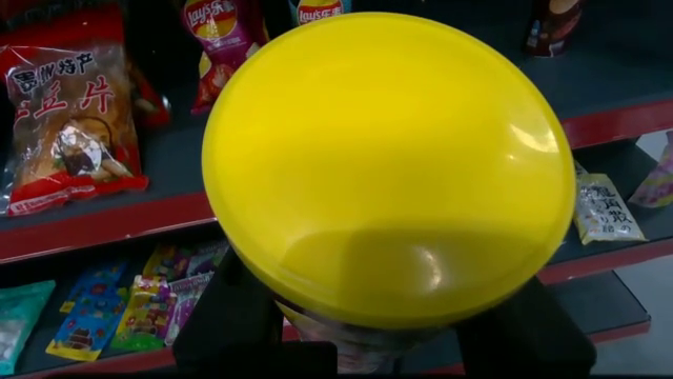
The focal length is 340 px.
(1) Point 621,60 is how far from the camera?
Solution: 19.3 inches.
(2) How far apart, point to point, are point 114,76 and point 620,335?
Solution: 56.1 inches.
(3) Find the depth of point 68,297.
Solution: 32.8 inches.
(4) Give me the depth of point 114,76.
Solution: 17.5 inches.
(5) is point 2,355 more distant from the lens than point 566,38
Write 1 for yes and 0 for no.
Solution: 1
